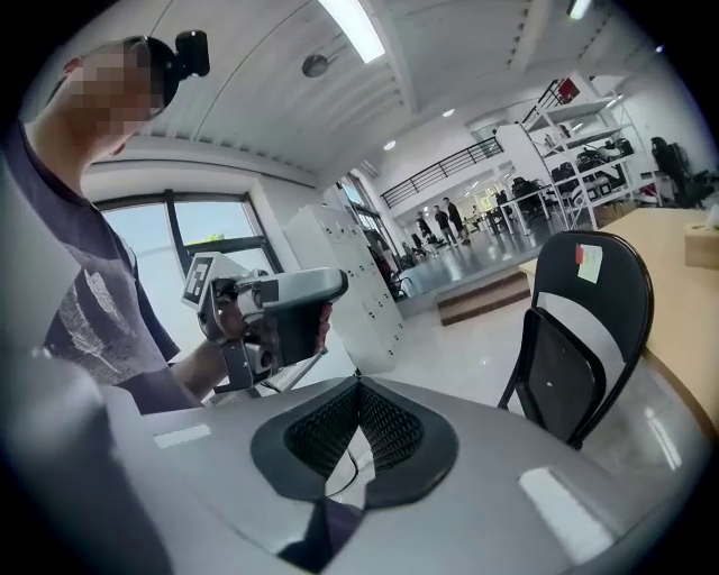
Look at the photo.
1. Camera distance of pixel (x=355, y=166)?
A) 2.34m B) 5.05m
A)
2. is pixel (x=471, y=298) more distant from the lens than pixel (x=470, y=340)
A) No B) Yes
B)
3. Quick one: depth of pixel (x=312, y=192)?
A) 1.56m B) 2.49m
B)
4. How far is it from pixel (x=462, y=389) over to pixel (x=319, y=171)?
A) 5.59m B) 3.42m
B)
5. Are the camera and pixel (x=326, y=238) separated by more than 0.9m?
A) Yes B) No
A)
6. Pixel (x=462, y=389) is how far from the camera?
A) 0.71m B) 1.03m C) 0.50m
B)
